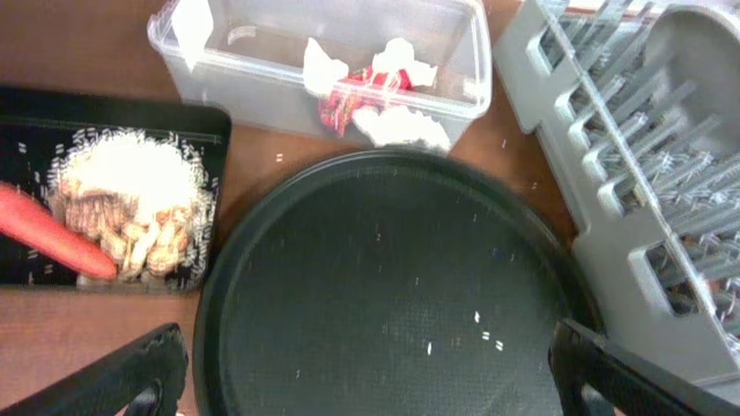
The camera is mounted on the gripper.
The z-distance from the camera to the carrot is 28 centimeters.
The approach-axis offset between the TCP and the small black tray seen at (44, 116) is 29 centimeters.
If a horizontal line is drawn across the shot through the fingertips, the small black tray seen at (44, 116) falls above it.
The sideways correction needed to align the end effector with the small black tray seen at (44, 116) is 31 centimeters left.
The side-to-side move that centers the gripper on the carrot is 26 centimeters left.
